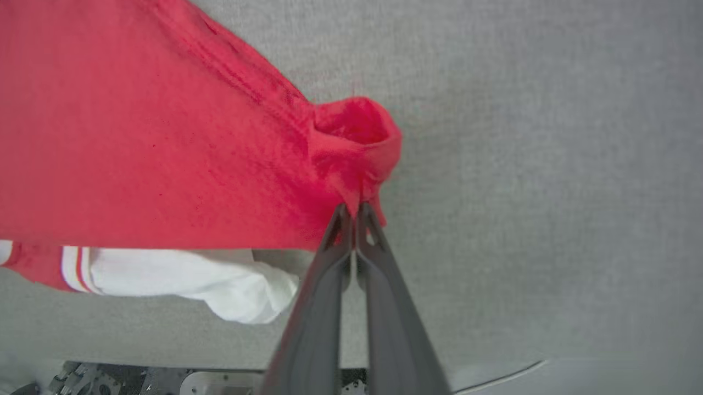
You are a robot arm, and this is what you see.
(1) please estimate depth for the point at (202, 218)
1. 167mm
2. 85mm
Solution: 1
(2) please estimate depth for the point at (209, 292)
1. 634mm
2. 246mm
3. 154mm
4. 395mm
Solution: 3
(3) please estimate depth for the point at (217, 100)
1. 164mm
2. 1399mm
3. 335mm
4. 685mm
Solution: 1
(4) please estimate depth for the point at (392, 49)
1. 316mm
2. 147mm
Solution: 2
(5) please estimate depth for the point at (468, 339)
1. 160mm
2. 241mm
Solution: 1
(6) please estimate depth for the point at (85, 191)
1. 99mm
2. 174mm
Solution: 2
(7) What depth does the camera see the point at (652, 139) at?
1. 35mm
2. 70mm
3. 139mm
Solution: 3
